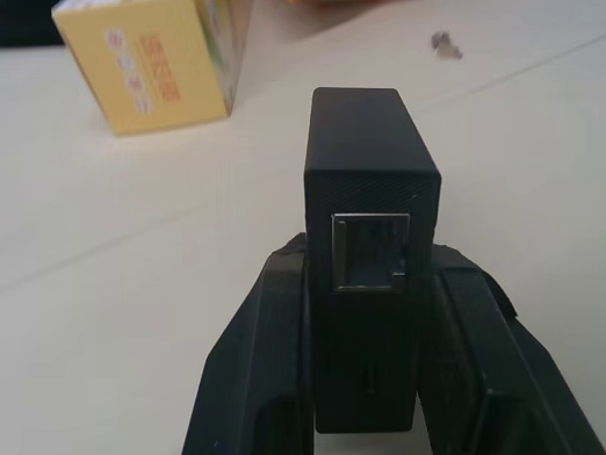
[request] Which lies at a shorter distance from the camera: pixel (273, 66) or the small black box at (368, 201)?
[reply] small black box at (368, 201)
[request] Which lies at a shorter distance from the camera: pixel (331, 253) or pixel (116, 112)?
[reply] pixel (331, 253)
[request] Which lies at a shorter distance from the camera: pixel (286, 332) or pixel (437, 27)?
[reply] pixel (286, 332)
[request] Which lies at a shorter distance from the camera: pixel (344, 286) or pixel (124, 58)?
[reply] pixel (344, 286)
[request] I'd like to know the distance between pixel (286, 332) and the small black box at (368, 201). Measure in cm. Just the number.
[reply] 2.3
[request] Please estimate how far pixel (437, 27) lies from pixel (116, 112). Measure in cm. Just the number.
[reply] 19.3
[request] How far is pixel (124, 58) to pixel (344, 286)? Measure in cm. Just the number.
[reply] 18.6
